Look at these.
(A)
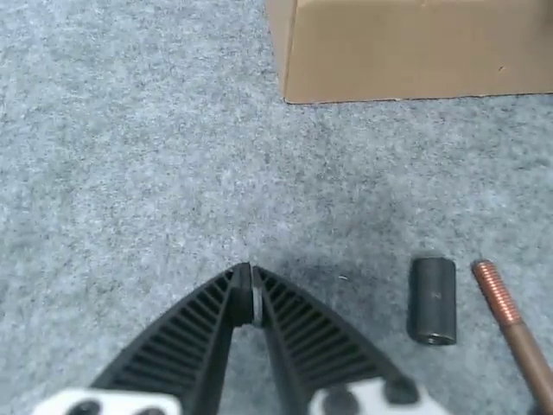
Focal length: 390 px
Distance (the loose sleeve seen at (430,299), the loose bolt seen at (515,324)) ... 1.5 inches
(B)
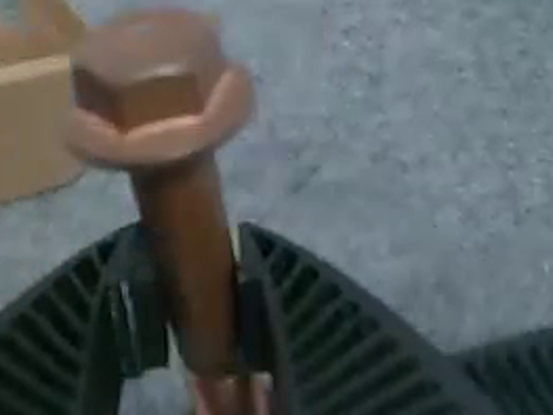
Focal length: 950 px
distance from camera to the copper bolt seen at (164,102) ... 4.0 inches
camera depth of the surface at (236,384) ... 5.2 inches
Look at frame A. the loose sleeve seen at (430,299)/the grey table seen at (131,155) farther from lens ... The grey table
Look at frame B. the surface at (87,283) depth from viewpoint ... 4.7 inches
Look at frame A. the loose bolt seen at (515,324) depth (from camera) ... 6.5 inches
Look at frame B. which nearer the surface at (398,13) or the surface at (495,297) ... The surface at (495,297)
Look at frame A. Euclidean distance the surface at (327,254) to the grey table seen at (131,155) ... 4.3 inches
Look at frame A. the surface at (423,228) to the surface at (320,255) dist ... 2.1 inches
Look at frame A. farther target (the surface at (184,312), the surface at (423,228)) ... The surface at (423,228)
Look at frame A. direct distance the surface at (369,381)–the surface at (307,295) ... 1.3 inches
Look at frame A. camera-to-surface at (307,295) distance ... 4.3 inches
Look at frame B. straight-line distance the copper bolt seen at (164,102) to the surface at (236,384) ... 1.8 inches
